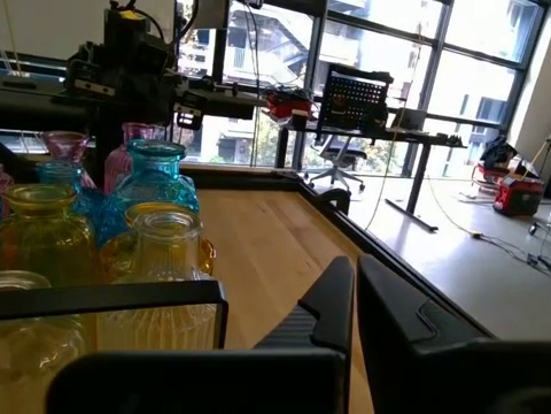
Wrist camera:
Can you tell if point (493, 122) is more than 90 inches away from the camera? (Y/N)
Y
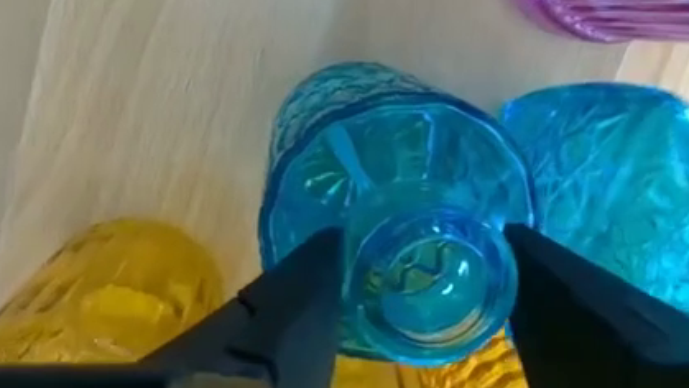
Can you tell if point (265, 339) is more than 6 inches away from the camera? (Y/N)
N
